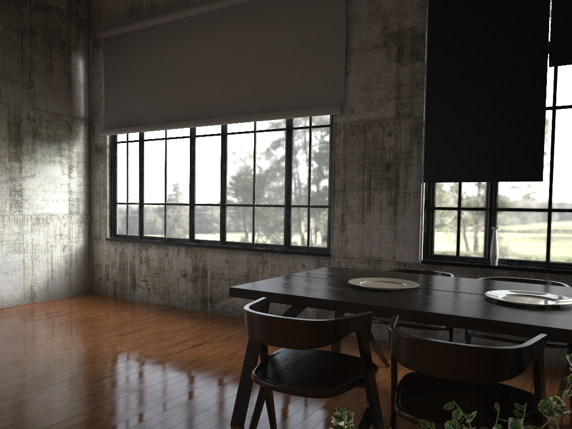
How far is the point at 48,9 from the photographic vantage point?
25.8 feet

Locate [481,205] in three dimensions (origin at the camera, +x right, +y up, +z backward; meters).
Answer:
(2.14, 0.27, -5.42)

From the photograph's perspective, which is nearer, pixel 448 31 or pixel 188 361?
pixel 188 361

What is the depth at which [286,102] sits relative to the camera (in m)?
6.49

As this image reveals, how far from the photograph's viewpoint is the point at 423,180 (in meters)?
5.66

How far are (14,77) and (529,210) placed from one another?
7313 mm

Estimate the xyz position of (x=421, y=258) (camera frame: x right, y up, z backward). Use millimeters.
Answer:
(1578, -325, -5767)

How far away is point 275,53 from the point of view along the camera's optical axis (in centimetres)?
657

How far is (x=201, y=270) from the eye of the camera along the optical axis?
7423 mm

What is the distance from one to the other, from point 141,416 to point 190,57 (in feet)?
17.7

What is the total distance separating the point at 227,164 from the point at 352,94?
2.16 metres

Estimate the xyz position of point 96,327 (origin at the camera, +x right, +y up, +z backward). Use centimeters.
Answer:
(-243, -124, -634)

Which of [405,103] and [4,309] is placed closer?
[405,103]

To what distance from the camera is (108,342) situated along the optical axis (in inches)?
223

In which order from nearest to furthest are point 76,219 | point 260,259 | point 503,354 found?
1. point 503,354
2. point 260,259
3. point 76,219

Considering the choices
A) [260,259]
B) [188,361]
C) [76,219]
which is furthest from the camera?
[76,219]

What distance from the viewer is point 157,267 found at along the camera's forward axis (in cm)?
790

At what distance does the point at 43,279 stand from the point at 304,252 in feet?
14.6

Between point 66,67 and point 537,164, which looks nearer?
point 537,164

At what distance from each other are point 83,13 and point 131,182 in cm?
300

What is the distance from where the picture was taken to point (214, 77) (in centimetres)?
713

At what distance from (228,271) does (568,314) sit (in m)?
4.97

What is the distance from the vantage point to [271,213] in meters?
6.86
